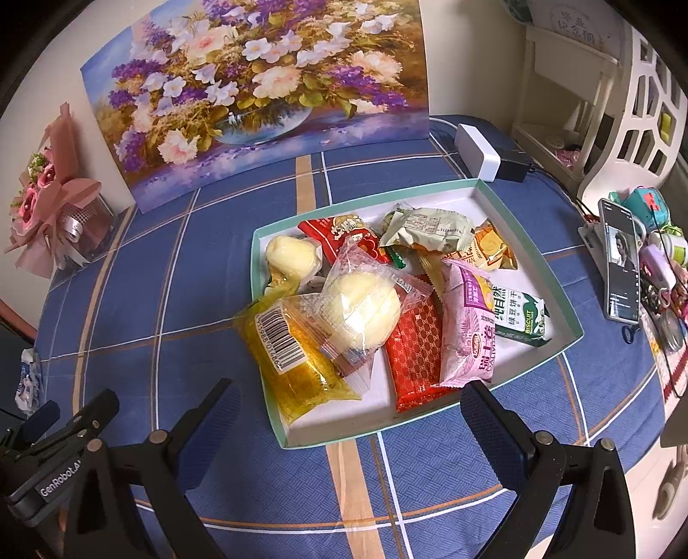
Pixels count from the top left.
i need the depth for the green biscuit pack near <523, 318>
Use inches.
7.8 in.
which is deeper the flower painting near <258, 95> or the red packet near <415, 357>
The flower painting.
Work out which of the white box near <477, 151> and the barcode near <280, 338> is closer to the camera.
The barcode.
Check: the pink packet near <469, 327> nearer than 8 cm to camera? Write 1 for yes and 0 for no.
0
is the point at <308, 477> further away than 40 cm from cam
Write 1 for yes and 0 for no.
0
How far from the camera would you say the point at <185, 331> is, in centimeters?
26.4 cm.
